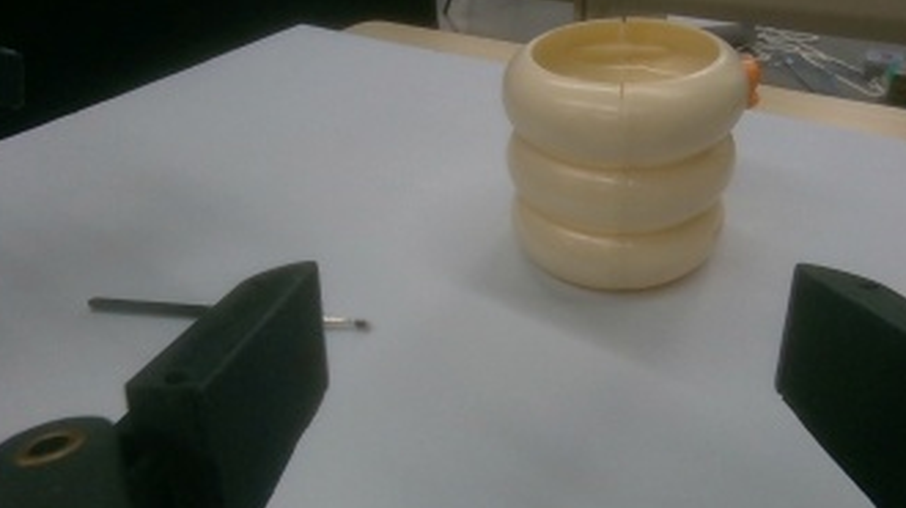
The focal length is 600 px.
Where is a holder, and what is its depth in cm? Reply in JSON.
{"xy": [621, 152], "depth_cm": 23.1}
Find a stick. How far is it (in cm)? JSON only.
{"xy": [152, 306], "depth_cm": 29.7}
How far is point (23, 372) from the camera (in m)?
0.270
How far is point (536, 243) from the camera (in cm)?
28.2
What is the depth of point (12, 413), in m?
0.251
